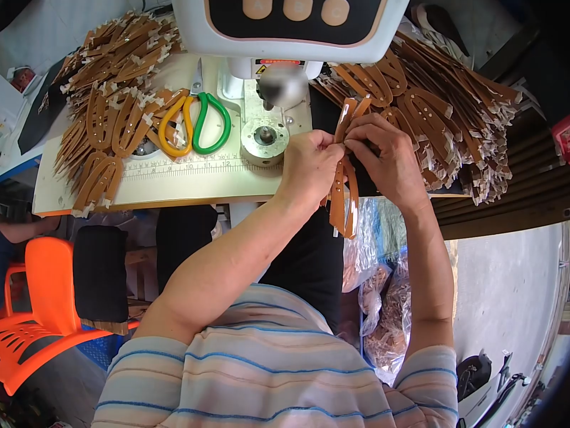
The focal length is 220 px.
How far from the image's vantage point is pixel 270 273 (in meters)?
0.522

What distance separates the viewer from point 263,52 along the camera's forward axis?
78mm

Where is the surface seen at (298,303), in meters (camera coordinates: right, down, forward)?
(0.028, 0.167, 0.389)

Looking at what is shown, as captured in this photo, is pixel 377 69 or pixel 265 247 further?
pixel 377 69

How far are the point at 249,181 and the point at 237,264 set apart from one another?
0.115 m

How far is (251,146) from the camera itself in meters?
0.255

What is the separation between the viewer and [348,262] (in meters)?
0.824

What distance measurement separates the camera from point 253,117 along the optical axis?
0.264 m

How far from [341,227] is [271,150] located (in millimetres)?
126

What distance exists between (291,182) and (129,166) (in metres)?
0.240

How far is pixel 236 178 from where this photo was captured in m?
0.278

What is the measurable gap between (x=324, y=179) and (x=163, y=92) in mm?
285

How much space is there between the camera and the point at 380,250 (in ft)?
2.852

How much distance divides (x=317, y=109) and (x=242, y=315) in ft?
1.083

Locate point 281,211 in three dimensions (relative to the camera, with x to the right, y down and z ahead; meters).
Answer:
(-0.003, -0.002, 0.213)

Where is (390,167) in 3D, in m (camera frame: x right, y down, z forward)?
(0.115, -0.049, 0.213)

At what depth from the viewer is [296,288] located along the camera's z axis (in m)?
0.442

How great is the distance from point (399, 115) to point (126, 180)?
397 millimetres

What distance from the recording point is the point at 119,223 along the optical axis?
93.0 centimetres
